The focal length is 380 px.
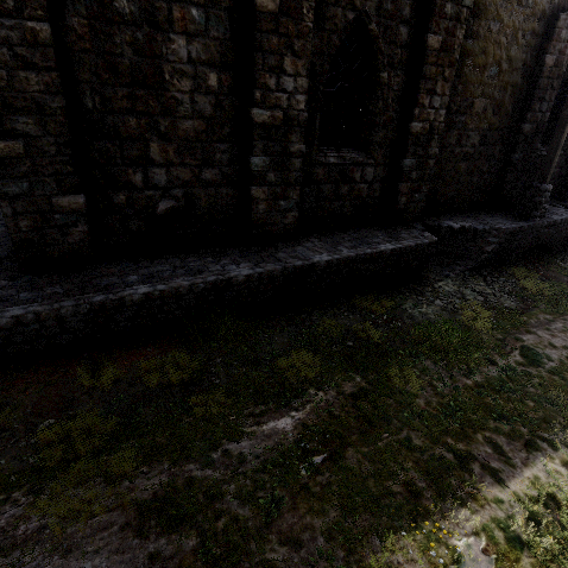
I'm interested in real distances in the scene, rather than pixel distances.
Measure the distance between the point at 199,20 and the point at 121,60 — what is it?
162cm

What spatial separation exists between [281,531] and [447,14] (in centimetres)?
1139

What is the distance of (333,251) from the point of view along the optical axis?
9457 millimetres

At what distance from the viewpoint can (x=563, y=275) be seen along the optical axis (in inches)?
480

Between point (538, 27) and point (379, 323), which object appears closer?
point (379, 323)

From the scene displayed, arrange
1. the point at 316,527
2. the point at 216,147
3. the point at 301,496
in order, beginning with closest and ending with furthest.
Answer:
the point at 316,527
the point at 301,496
the point at 216,147

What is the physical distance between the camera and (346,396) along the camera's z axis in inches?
244

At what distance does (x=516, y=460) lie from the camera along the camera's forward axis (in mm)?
5353

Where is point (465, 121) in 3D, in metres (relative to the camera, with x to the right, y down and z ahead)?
(5.61, -5.00, 11.60)

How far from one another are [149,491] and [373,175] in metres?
9.29

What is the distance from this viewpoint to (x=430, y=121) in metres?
10.5

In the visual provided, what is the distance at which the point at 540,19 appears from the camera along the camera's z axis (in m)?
11.3

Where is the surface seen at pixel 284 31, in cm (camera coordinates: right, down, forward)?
(3, -502, 759)

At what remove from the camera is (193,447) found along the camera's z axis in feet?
16.2

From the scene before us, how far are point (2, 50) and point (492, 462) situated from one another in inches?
372

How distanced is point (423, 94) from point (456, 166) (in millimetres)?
3279

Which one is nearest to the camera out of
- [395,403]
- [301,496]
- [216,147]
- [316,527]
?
[316,527]

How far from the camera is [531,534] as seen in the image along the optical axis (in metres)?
4.29

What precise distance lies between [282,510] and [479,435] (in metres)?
3.30

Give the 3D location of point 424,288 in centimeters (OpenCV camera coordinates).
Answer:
(387, 12, 1030)

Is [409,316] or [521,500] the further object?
[409,316]

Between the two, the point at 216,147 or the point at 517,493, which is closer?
the point at 517,493

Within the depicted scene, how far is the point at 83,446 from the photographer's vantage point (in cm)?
484
